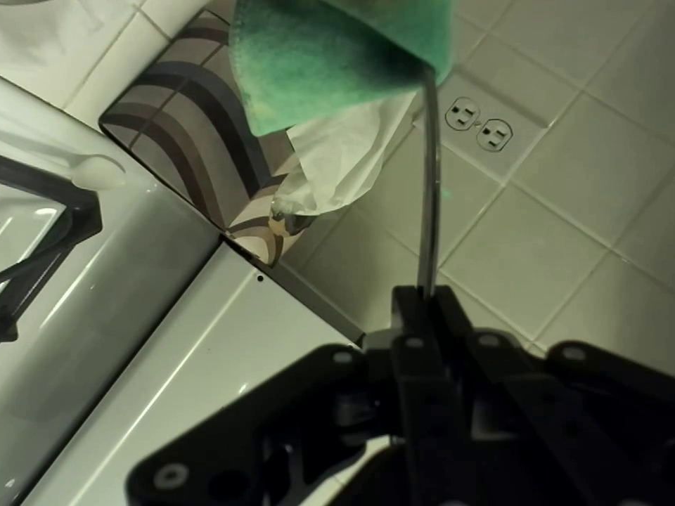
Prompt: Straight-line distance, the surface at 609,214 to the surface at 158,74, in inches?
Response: 15.9

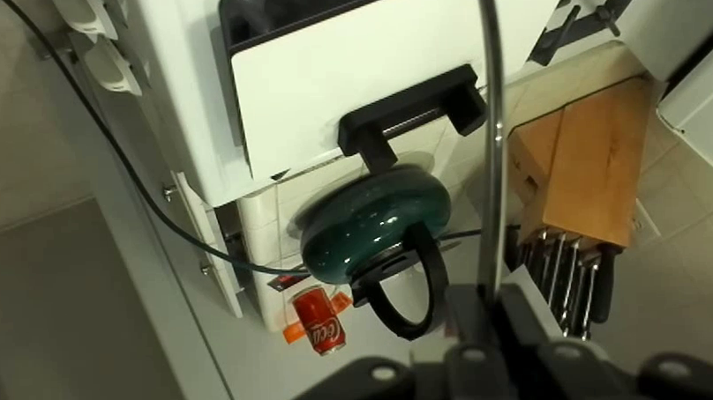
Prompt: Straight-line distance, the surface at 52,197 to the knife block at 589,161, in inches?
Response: 84.9

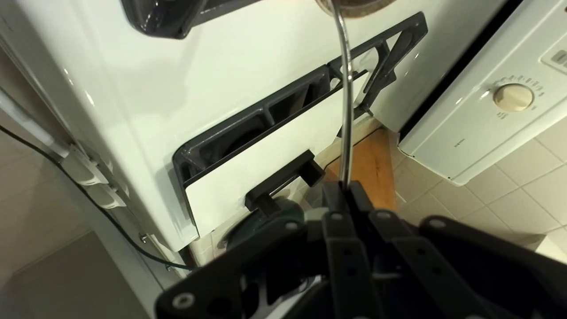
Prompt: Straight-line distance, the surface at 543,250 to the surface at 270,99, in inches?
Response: 29.1

